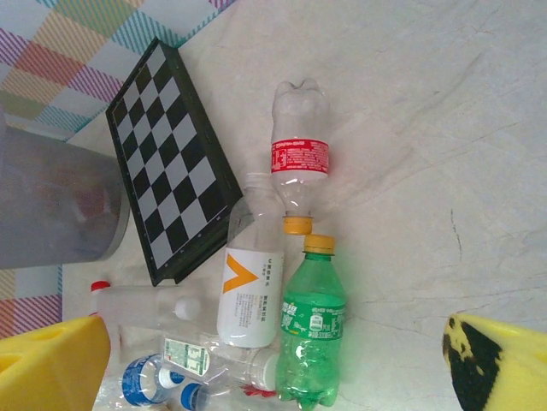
In which direction and by how much should the end effector translate sideways to align with the chequered board @ <181, 203>? Left: 12.3 cm
Does the white bottle @ <248, 323> lie on the left-hand or right-hand side of the gripper? Left
depth of the green bottle @ <314, 299> Around 30.5 cm
teleop check: sideways distance from claw to the green bottle @ <314, 299>? Right: 3.8 cm
